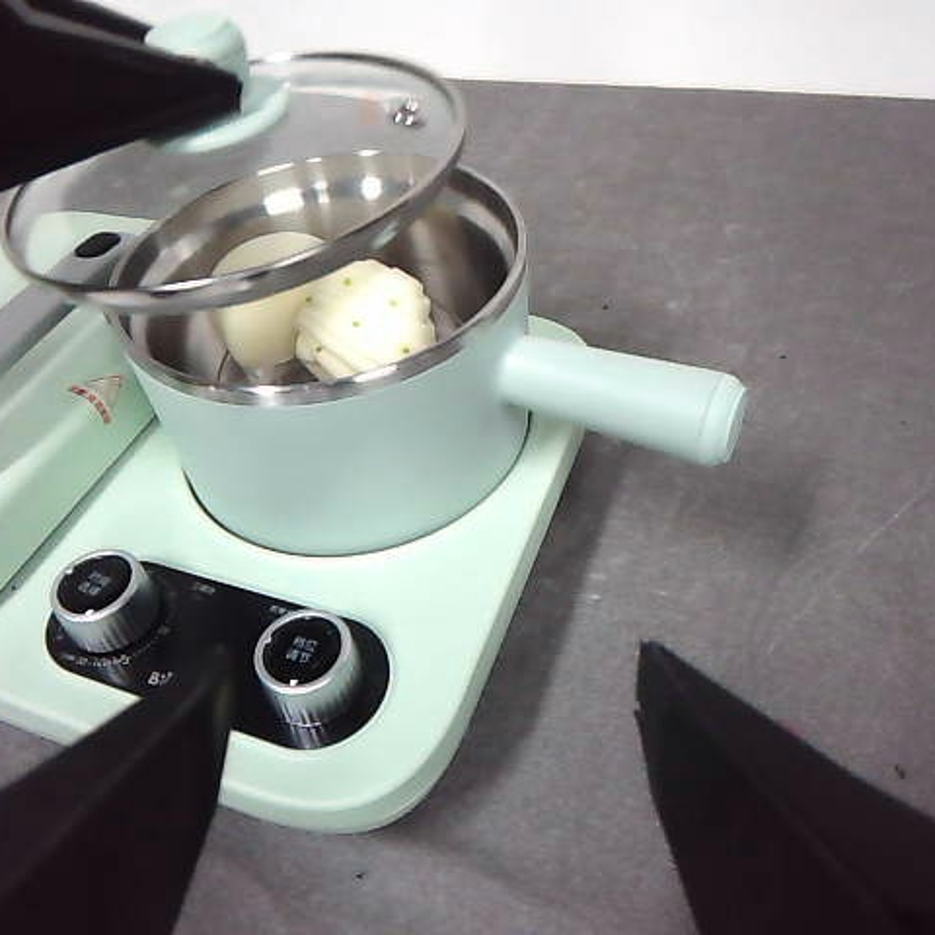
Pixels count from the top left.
distance from camera to the steamer at (359, 431)? Answer: 294 millimeters
How big is the sideways gap from the hand to the steamer at (359, 431), and which way? Answer: 24 millimeters left
